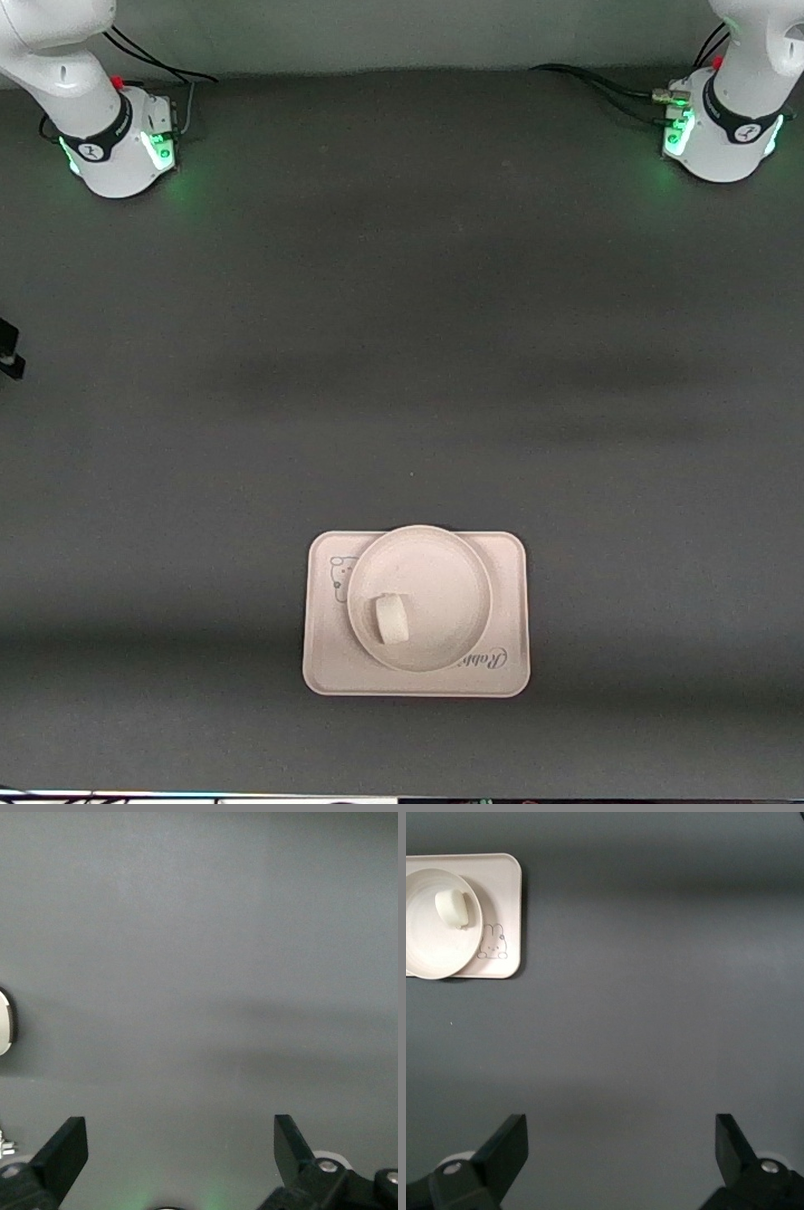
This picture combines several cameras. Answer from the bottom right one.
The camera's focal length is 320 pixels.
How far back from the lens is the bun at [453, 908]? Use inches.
21.7 inches.

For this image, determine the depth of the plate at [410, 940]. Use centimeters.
60.7 centimeters.

